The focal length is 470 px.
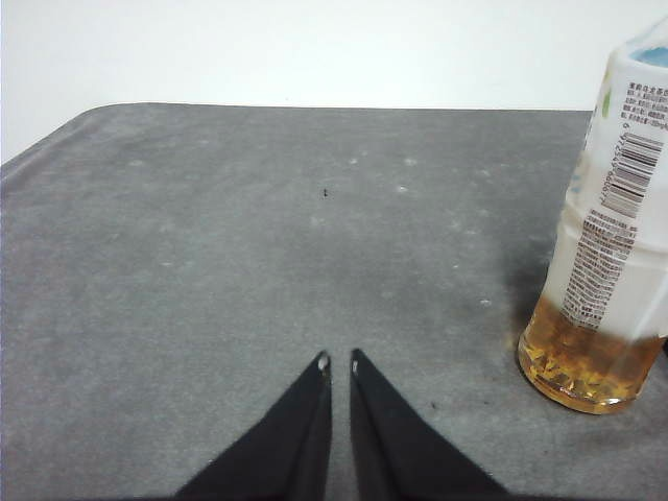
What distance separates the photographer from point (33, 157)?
1.762 feet

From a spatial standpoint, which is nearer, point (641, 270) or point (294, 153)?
point (641, 270)

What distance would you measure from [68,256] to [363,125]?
0.40m

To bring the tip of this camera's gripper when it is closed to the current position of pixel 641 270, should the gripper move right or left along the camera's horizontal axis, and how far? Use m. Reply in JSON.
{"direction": "right", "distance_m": 0.123}

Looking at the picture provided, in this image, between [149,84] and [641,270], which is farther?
[149,84]

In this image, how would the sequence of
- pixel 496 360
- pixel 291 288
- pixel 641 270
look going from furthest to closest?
pixel 291 288
pixel 496 360
pixel 641 270

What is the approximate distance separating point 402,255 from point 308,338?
119 mm

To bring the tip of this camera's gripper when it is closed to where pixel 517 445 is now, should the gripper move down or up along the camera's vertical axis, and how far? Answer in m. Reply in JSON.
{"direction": "down", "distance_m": 0.068}

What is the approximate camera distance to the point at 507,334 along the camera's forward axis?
30.5cm

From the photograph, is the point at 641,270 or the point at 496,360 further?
the point at 496,360

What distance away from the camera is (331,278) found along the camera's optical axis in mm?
353

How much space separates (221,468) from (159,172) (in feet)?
1.58

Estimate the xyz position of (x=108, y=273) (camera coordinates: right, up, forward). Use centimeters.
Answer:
(-17.4, -1.7, 35.5)

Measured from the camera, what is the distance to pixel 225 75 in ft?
2.23

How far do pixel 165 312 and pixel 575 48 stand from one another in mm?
648

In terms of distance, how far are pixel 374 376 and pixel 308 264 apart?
0.27 metres

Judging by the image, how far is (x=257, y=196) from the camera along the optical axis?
1.518 ft

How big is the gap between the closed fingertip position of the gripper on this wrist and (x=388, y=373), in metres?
0.16

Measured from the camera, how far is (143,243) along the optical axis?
390 mm

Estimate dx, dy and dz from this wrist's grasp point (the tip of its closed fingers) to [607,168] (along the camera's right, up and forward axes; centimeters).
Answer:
(10.8, 6.4, 7.2)

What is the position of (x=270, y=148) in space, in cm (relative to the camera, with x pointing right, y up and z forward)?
(-8.5, 12.3, 56.7)

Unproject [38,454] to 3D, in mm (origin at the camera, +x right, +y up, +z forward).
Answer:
(-148, -99, 230)

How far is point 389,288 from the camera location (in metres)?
0.34

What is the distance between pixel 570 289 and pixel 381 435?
0.18 m

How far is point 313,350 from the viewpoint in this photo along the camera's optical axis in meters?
0.29

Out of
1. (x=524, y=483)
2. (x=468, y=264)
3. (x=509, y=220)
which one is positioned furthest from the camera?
(x=509, y=220)

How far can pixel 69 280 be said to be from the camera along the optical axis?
34.8 centimetres
